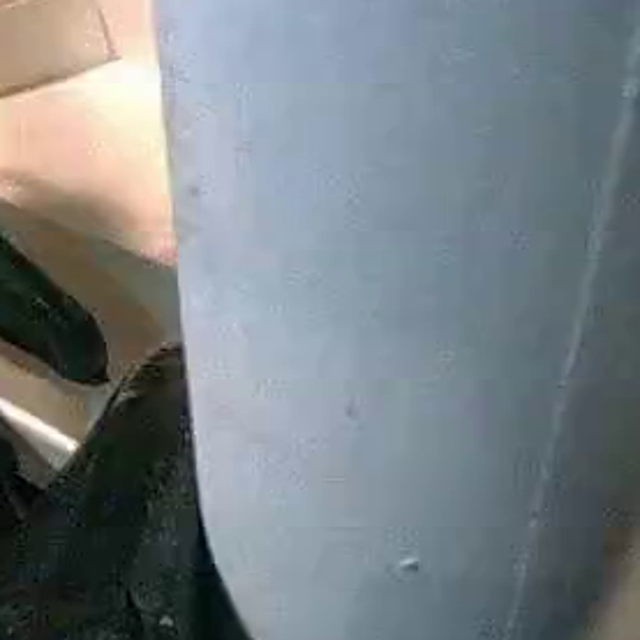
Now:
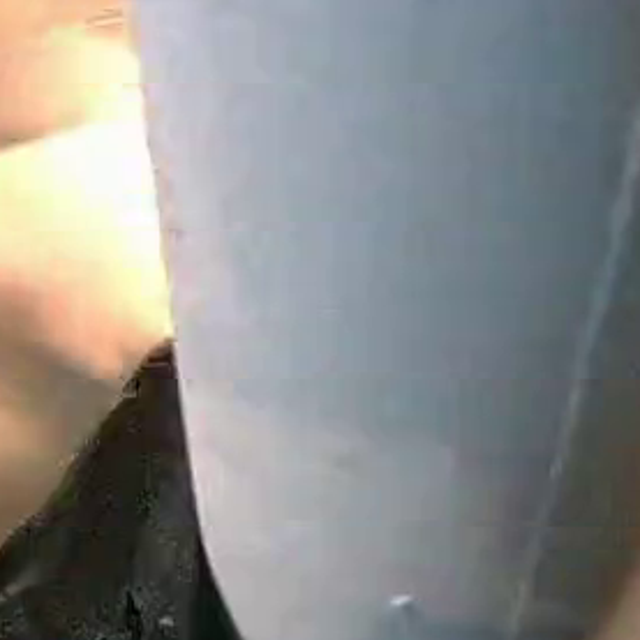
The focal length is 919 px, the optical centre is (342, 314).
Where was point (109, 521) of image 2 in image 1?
on the gripper
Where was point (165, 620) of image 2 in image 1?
on the gripper
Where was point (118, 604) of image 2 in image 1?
on the gripper
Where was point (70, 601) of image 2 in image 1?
on the gripper
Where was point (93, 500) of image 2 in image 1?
on the gripper
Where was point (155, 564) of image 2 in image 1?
on the gripper
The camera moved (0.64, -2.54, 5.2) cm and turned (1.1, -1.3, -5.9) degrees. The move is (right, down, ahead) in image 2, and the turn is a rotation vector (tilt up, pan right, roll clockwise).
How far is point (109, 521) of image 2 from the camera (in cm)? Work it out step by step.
In image 1: it moves with the camera, so can't triangulate
Estimated depth: about 6.8 cm
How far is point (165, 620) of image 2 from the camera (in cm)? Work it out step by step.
In image 1: it moves with the camera, so can't triangulate
Estimated depth: about 6.7 cm
